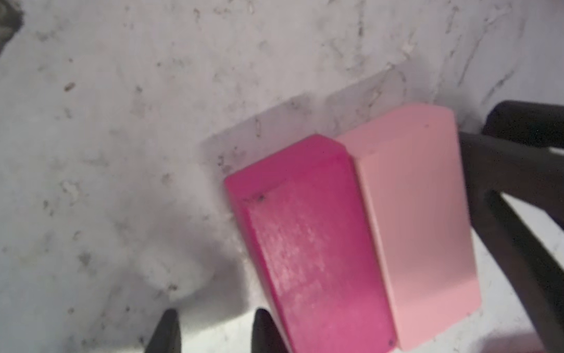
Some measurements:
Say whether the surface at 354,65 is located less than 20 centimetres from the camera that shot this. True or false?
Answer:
true
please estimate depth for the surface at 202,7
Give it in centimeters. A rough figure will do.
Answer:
8 centimetres
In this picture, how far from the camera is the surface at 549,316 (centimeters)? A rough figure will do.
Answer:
10 centimetres
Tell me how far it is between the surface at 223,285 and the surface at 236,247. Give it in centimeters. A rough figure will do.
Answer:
1 centimetre
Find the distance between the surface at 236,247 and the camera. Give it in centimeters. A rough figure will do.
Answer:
10 centimetres
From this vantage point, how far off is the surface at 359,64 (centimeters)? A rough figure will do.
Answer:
10 centimetres
